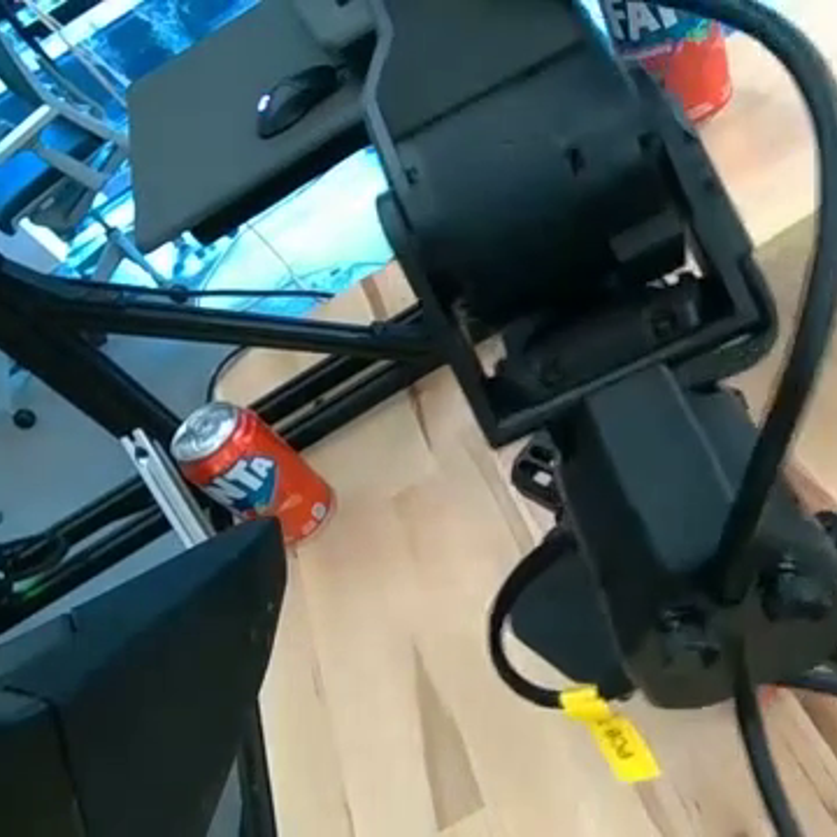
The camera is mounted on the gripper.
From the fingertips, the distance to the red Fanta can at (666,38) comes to 0.409 m.
